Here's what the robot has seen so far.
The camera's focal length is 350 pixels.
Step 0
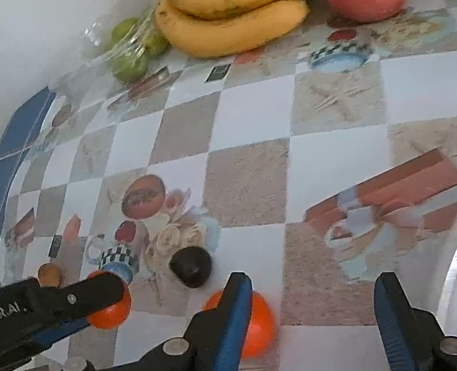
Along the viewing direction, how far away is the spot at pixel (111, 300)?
0.185 m, roughly.
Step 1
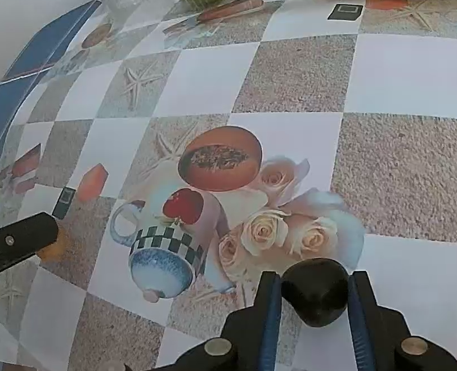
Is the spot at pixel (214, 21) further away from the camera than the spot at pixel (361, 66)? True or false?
True
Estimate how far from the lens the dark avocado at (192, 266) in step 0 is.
Close to 0.208 m.
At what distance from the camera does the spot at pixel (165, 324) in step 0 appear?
I'd estimate 0.221 m.
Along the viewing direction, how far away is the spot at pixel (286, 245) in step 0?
Maybe 0.200 m.
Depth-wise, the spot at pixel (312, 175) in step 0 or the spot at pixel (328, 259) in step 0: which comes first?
The spot at pixel (328, 259) in step 0, it seems.
